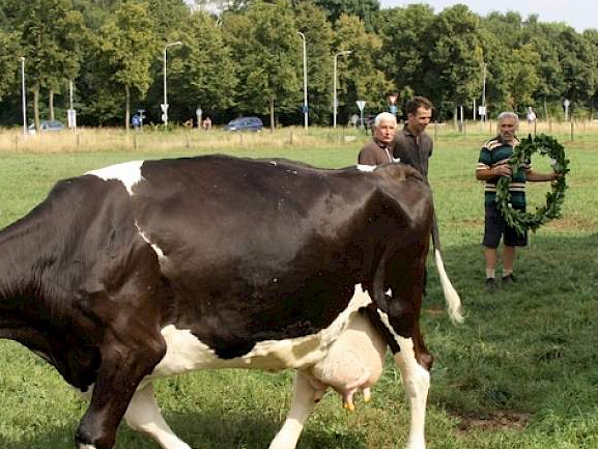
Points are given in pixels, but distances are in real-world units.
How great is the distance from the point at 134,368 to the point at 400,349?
1.87m

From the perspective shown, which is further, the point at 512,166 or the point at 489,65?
the point at 489,65

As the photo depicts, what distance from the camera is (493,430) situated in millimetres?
6413

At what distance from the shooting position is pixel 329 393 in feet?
23.6

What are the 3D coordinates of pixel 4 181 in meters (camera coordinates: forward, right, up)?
(26.40, -8.22, 1.19)

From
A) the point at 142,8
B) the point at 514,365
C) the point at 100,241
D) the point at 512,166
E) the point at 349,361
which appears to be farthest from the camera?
the point at 142,8

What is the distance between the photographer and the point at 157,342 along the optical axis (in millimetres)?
4843

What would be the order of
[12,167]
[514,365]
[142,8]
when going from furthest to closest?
[142,8]
[12,167]
[514,365]

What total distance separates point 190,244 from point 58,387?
2.98 meters

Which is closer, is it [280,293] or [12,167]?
[280,293]

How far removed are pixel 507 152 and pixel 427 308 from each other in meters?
2.38

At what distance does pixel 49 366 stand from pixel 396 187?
3609 mm

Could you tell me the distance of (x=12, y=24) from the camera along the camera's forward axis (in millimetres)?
59066

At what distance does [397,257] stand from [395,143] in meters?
5.05

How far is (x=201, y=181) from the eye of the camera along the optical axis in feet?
17.2

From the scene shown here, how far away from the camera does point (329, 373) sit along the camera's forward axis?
570cm

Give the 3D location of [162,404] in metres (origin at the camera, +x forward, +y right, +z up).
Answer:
(6.95, -1.00, -1.32)

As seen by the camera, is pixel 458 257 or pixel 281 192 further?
pixel 458 257

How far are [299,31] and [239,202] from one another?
237ft

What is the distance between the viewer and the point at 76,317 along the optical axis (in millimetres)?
4731

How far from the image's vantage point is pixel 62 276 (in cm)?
473

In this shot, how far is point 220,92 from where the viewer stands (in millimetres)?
69545

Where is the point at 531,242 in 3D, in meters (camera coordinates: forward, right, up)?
(14.24, 3.41, -0.26)
